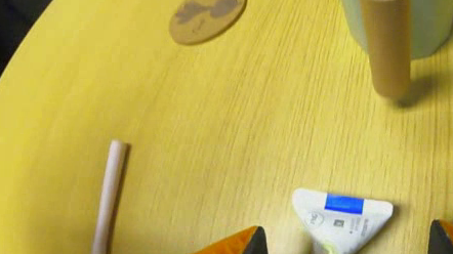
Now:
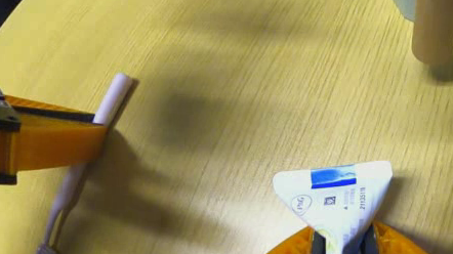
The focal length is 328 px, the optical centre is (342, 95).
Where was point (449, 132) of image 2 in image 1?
[420, 154]
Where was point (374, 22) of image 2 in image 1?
[339, 61]
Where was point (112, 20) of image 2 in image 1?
[100, 87]
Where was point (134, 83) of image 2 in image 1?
[128, 147]
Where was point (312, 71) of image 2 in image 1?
[291, 117]
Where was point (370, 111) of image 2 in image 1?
[348, 145]
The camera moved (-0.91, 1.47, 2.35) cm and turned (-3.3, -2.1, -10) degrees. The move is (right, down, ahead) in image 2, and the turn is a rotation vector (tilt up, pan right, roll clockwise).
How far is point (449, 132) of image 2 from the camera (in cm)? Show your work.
Same point in image 1: (420, 154)
Lens distortion: too large to triangulate
Depth ≈ 16.1 cm
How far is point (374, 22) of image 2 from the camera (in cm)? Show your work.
Same point in image 1: (339, 61)
Lens distortion: too large to triangulate
Depth ≈ 20.4 cm
